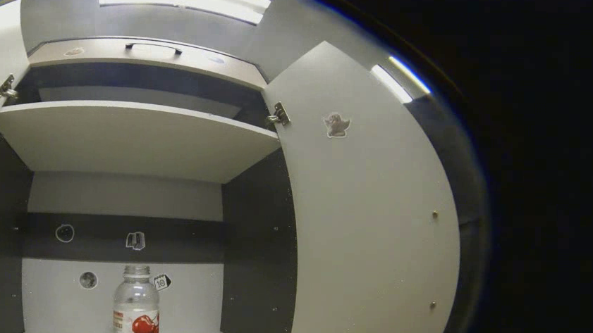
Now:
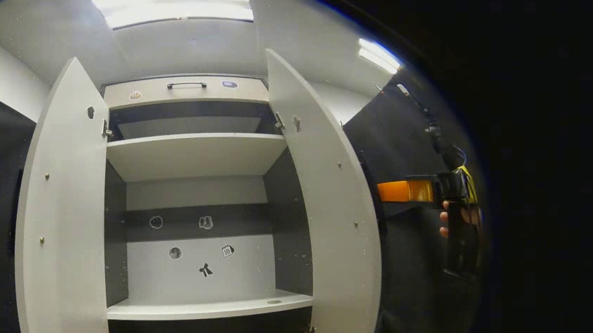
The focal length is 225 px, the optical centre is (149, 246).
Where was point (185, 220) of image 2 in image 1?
[107, 235]
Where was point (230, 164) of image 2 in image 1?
[187, 162]
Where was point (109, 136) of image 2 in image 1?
[10, 98]
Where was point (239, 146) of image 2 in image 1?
[210, 135]
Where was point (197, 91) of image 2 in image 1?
[167, 56]
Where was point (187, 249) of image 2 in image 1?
[105, 276]
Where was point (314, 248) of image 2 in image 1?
[302, 309]
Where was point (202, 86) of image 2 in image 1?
[176, 52]
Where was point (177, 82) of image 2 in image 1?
[141, 42]
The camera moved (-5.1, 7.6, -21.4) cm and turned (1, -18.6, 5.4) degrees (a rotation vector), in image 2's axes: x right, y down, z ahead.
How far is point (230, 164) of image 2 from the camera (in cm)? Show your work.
Same point in image 1: (187, 162)
Lens distortion: too large to triangulate
Estimated depth ≈ 60.6 cm
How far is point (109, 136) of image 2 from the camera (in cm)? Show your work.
Same point in image 1: (10, 98)
Lens distortion: too large to triangulate
Estimated depth ≈ 52.0 cm
